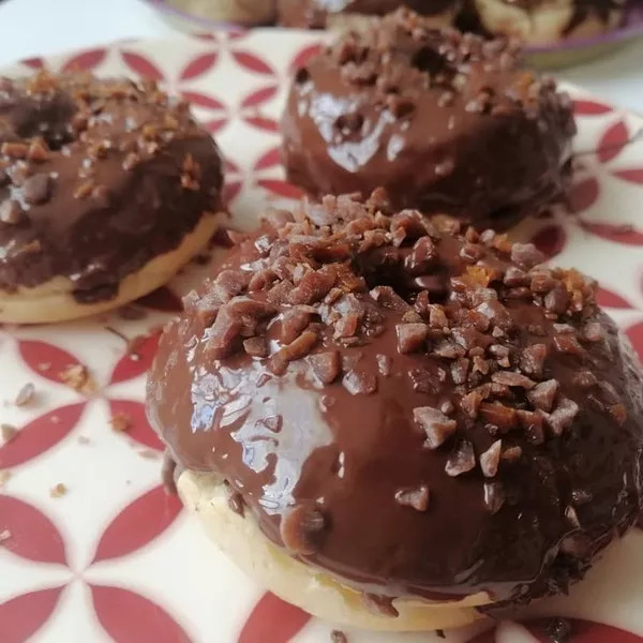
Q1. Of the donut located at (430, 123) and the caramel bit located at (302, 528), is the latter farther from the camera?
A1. No.

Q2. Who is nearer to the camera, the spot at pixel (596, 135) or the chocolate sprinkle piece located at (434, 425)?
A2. chocolate sprinkle piece located at (434, 425)

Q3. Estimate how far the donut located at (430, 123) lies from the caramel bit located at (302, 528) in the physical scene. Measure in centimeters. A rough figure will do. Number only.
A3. 12

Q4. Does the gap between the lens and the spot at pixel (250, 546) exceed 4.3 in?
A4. Yes.

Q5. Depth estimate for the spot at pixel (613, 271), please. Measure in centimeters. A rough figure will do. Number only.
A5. 34

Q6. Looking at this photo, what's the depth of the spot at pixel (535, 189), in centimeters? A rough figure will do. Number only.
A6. 33

